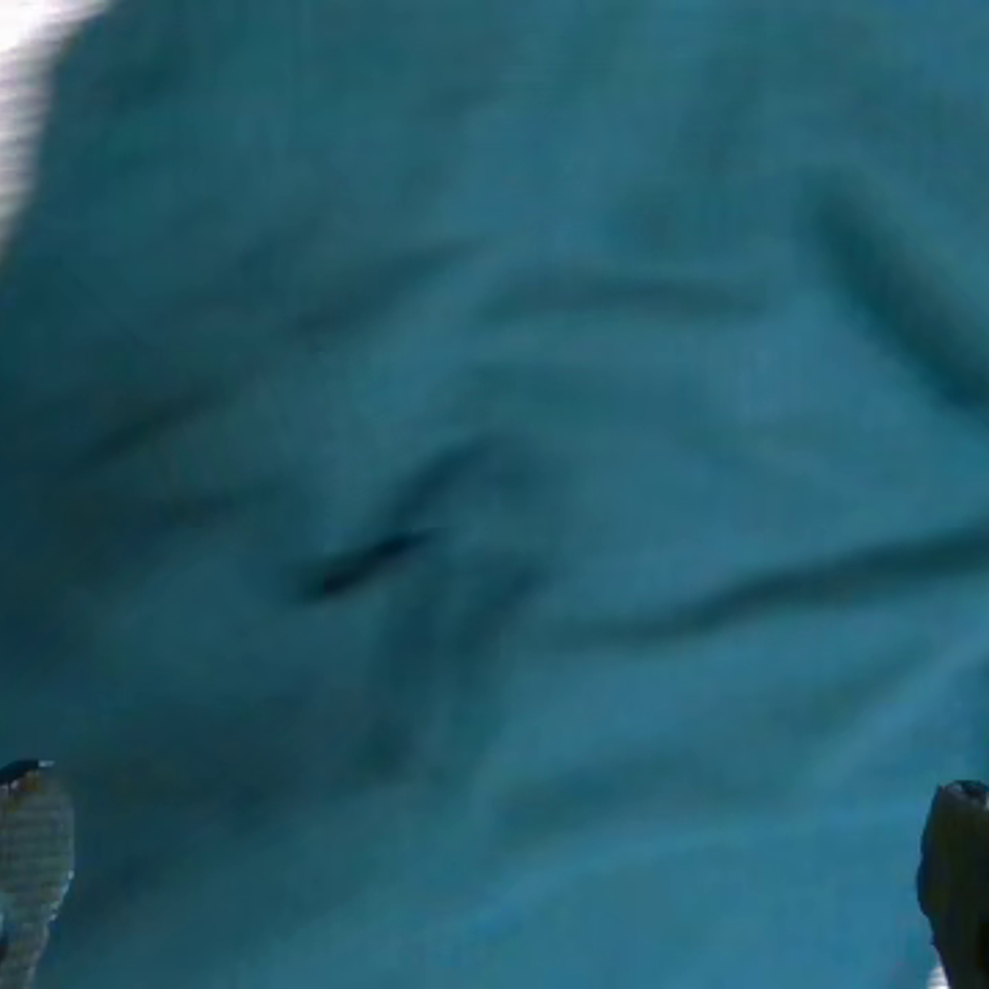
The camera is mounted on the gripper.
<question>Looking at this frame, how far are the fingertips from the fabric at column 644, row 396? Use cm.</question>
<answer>16.2 cm.</answer>
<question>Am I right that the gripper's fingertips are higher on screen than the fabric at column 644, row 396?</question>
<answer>No.</answer>
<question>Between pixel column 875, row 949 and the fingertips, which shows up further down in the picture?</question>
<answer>Pixel column 875, row 949.</answer>
